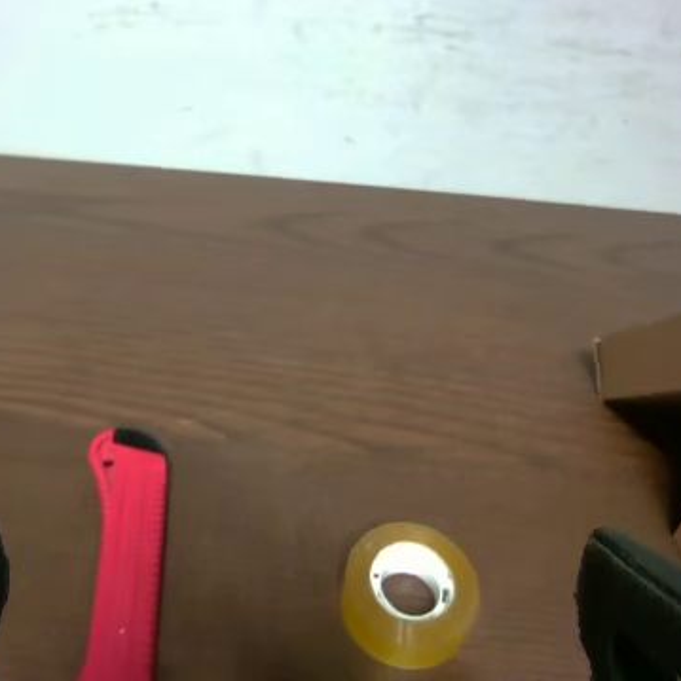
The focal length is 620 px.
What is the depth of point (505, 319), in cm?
43.3
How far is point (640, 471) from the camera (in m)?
0.328
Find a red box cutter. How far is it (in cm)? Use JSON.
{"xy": [128, 461], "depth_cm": 28.9}
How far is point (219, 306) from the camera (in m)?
0.423
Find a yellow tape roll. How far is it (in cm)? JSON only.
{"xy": [410, 640], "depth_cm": 23.3}
